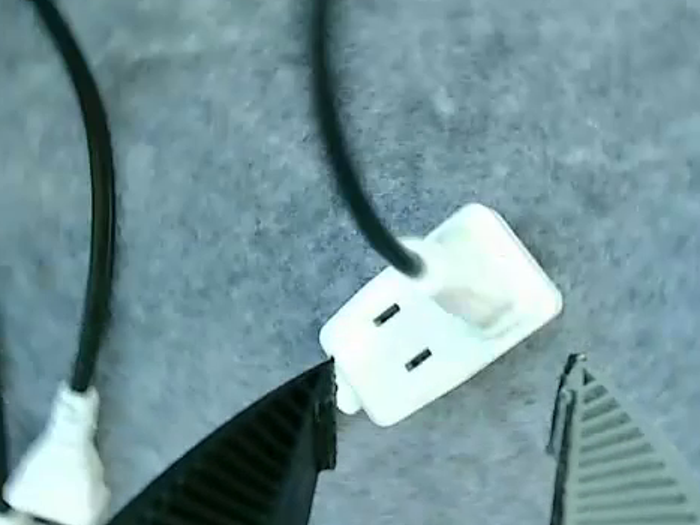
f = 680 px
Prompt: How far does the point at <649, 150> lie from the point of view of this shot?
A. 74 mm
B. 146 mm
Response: B

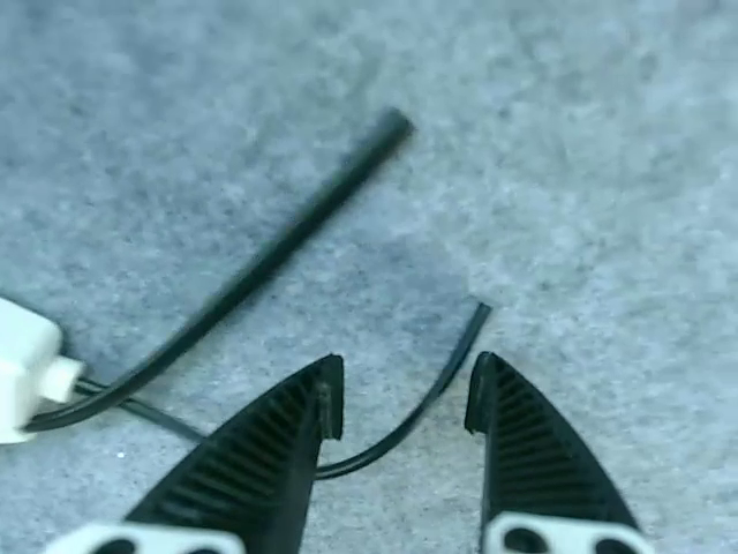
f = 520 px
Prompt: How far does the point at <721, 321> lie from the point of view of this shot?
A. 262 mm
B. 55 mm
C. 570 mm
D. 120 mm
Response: D

